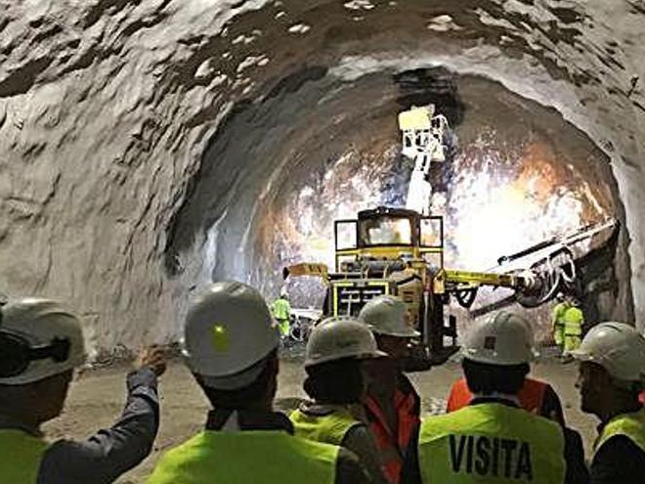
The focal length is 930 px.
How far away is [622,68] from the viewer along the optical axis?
299 inches

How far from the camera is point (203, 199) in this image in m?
11.9

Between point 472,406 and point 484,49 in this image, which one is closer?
point 472,406

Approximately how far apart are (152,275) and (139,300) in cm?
46

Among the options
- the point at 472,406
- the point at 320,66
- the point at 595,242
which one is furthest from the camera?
the point at 595,242

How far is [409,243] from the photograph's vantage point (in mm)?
13594

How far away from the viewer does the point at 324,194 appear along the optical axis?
55.2 feet

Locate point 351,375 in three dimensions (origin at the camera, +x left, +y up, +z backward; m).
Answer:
(-0.08, -0.35, -2.43)

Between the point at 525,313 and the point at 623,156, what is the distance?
591 centimetres

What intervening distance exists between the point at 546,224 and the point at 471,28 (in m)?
6.37

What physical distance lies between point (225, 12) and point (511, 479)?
22.9ft

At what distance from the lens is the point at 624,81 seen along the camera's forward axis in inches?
305

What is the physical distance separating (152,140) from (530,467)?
25.8 feet

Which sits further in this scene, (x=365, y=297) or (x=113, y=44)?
(x=365, y=297)

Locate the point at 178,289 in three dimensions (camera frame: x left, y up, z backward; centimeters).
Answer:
(183, -61, -1180)

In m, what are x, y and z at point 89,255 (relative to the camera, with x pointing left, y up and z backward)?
(2.27, -0.13, -9.08)

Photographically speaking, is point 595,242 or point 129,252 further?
point 595,242

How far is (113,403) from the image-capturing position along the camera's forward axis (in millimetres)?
7345

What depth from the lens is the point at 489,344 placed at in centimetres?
238

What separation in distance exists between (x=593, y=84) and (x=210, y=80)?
151 inches

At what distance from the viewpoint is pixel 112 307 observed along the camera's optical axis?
976 cm

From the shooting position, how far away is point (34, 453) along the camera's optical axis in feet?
6.25

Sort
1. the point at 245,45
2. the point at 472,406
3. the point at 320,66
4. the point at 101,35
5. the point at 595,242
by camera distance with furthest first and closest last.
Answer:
the point at 595,242 > the point at 320,66 > the point at 245,45 > the point at 101,35 > the point at 472,406
